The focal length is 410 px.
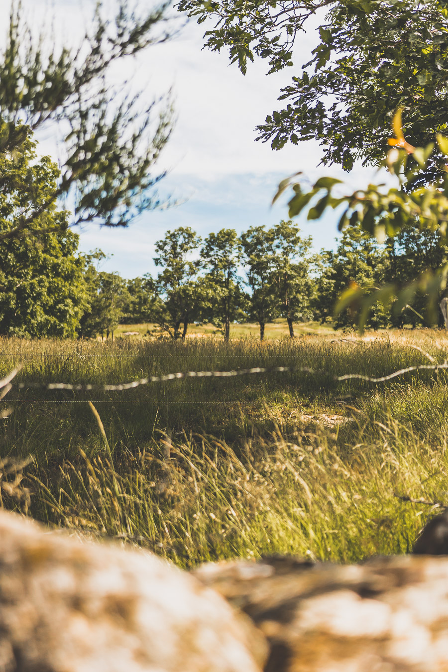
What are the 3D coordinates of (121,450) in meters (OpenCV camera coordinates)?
(-1.39, 1.54, 5.52)

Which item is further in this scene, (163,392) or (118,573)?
(163,392)

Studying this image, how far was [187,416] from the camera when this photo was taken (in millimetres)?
6582

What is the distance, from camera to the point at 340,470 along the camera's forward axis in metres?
2.53

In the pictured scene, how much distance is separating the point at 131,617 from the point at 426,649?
2.05 ft

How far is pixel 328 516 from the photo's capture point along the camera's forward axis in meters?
2.13

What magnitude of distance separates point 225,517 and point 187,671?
1.87 m

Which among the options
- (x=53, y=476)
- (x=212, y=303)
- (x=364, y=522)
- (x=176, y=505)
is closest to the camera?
(x=364, y=522)

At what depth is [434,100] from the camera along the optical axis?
465 cm

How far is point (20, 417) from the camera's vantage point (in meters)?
6.57

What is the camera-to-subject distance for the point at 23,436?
542 cm

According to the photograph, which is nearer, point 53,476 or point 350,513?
point 350,513

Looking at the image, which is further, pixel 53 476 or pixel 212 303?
pixel 212 303

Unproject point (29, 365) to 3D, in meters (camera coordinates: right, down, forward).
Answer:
(-4.02, 0.60, 8.41)

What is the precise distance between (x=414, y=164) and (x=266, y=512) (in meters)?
3.24

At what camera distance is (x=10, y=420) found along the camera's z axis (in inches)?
251

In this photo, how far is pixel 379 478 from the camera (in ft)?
7.91

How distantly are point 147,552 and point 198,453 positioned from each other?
12.3ft

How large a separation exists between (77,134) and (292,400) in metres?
5.18

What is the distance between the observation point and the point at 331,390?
25.1 ft

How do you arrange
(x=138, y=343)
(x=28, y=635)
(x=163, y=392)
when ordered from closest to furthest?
1. (x=28, y=635)
2. (x=163, y=392)
3. (x=138, y=343)

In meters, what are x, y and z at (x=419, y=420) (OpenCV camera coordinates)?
(2.26, 0.97, 4.71)

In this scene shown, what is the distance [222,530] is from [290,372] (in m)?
5.89
